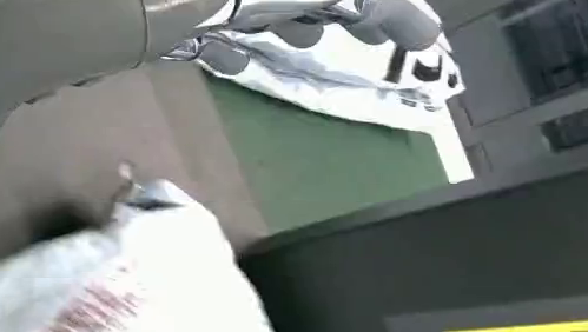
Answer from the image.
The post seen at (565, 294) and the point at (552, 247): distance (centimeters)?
1.9
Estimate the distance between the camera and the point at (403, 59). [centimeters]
45.1
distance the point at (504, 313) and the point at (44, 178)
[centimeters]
21.0
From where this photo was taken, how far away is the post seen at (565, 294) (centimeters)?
18.6
